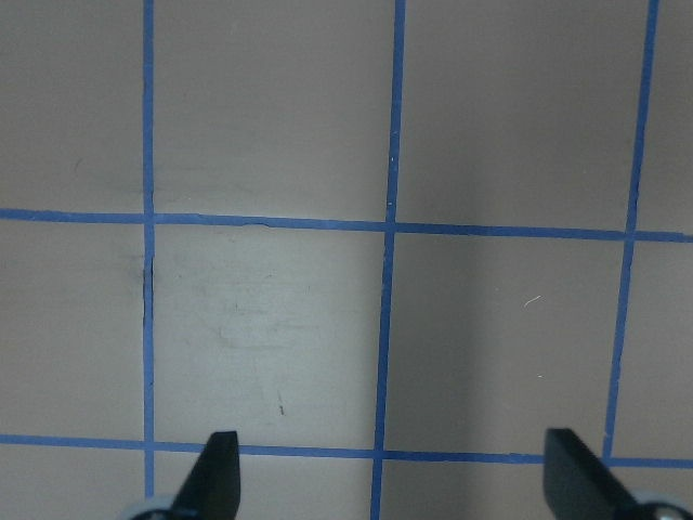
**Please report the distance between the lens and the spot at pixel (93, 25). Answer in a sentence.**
I'd estimate 0.479m.

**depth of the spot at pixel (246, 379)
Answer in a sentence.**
Its depth is about 0.518m.

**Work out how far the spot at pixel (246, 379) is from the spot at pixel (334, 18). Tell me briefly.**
Approximately 0.368m.

